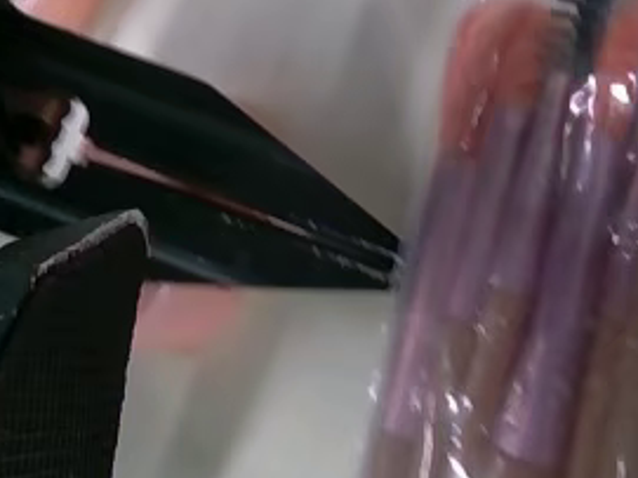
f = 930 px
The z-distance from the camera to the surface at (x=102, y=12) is 24 cm.
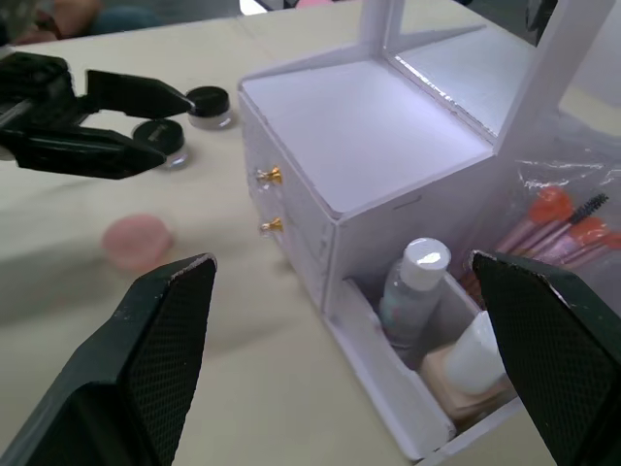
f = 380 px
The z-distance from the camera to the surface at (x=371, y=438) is 24 cm.
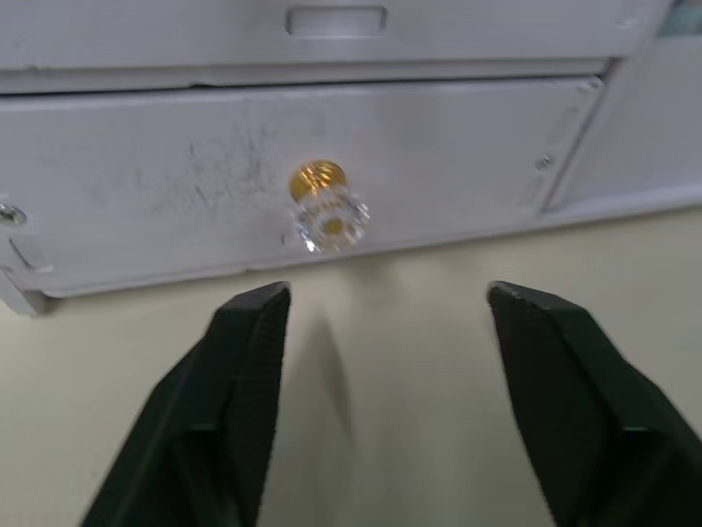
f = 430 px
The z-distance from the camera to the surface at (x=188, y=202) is 10 cm.
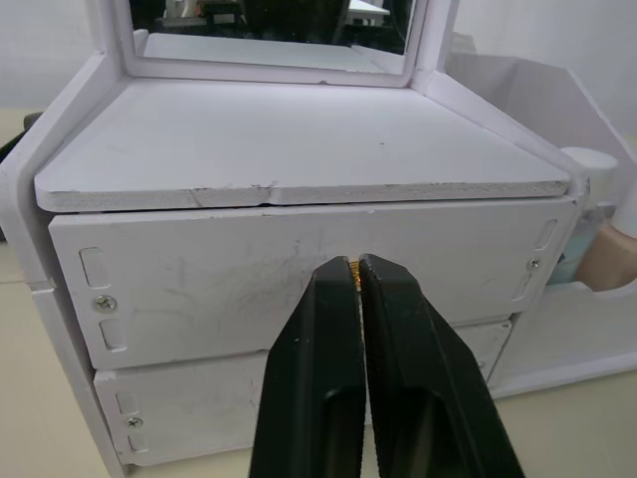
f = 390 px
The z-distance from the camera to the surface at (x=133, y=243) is 10 cm.
